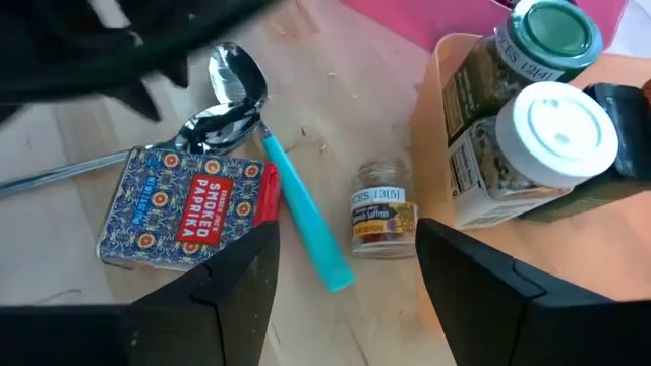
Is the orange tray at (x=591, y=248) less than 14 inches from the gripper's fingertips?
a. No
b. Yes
b.
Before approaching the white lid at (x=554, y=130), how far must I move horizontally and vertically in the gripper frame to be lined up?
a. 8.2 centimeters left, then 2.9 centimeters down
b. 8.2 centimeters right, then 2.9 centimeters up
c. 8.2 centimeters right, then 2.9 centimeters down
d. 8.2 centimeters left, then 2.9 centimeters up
b.
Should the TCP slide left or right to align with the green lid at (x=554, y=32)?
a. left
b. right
b.
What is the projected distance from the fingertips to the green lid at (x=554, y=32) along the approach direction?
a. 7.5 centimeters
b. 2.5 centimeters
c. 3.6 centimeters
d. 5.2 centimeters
a.
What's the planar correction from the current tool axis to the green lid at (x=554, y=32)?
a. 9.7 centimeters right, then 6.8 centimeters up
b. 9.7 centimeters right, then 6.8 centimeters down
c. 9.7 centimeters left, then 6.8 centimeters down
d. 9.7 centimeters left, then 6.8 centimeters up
a.
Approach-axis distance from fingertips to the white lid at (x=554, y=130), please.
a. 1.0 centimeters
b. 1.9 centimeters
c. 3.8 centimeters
c.
